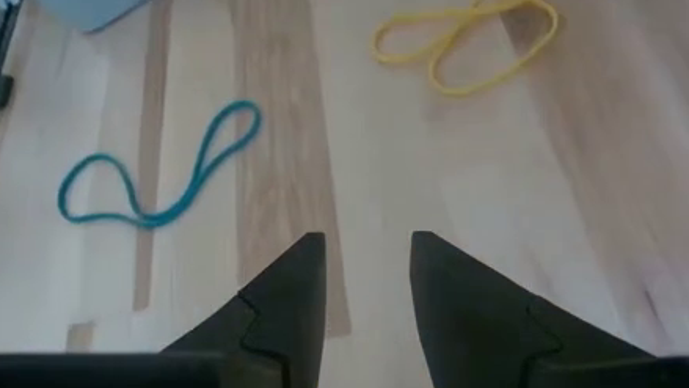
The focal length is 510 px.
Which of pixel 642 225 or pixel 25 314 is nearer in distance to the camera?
pixel 642 225

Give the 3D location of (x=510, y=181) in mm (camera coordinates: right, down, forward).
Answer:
(62, -5, 194)

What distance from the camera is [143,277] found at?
0.228 meters

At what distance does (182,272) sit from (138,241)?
0.107ft

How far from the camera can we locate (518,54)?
0.216 metres

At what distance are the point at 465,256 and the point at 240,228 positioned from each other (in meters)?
0.146

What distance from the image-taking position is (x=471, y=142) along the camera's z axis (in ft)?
0.675

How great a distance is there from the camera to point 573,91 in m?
0.201

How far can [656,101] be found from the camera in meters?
0.189

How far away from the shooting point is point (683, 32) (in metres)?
0.197

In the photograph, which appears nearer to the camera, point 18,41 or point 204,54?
point 204,54

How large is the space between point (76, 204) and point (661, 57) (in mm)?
277

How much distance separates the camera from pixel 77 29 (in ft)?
1.044

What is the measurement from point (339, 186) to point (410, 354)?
0.241 ft

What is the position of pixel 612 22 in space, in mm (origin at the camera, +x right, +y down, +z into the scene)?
(110, -70, 208)

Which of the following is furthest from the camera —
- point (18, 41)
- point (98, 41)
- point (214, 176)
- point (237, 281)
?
point (18, 41)

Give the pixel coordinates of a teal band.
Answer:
(154, 219)

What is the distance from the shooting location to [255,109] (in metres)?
0.248
